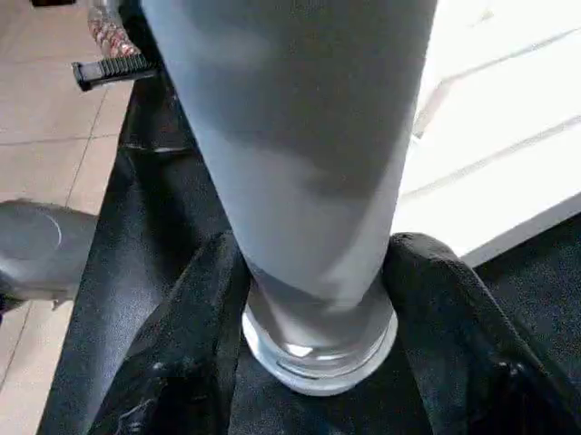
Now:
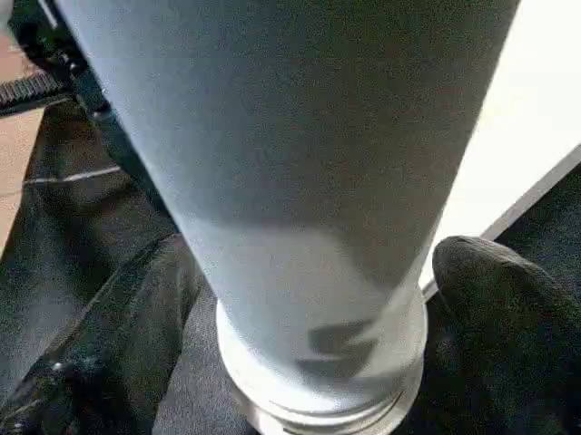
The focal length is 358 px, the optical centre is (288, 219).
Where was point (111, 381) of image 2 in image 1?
on the gripper
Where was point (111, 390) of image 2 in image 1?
on the gripper
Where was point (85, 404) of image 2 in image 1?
on the gripper
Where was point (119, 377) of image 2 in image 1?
on the gripper
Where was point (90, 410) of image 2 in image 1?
on the gripper
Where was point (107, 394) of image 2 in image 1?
on the gripper
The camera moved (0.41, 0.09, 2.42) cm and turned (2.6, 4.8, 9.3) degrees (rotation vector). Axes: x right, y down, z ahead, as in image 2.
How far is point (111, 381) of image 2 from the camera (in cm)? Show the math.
Same point in image 1: it moves with the camera, so can't triangulate
Estimated depth ≈ 5.7 cm
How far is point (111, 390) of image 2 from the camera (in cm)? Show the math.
Same point in image 1: it moves with the camera, so can't triangulate
Estimated depth ≈ 5.7 cm
